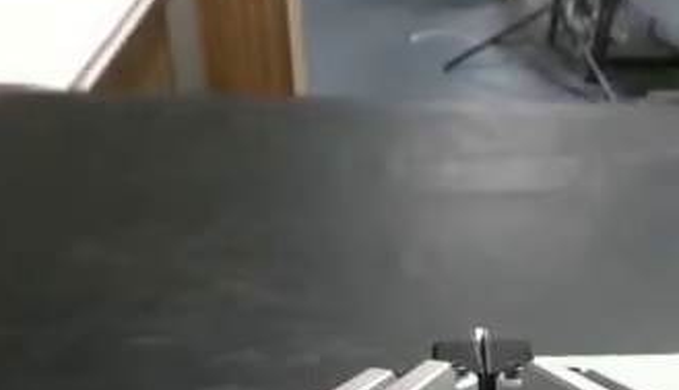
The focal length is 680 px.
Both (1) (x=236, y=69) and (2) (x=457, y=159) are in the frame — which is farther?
(1) (x=236, y=69)

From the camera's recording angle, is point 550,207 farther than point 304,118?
No

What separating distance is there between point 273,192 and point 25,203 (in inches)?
4.50

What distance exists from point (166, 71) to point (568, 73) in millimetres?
1632

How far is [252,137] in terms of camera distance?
1.297 feet

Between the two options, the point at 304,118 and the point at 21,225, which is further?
the point at 304,118

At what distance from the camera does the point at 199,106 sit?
0.42m

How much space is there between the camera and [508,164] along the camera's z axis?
369 millimetres

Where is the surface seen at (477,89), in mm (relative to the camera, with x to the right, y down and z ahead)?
(455, -344, 2174)

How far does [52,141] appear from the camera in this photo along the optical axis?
1.292 ft

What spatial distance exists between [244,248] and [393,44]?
89.04 inches

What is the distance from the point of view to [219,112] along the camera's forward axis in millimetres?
418

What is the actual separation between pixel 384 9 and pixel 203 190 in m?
2.54

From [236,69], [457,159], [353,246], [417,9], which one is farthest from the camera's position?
[417,9]

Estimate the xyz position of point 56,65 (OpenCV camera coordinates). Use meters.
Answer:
(-0.191, -0.090, 0.505)

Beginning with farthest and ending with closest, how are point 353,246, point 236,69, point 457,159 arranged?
point 236,69, point 457,159, point 353,246

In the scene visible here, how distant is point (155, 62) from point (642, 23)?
2.34 meters

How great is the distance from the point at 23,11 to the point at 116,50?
70mm

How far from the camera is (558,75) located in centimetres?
224.8

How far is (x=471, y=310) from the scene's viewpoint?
28.0 centimetres

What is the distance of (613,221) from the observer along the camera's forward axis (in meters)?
0.33

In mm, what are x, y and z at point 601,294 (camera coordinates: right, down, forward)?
(115, 44, 284)

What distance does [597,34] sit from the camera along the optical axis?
6.779 feet
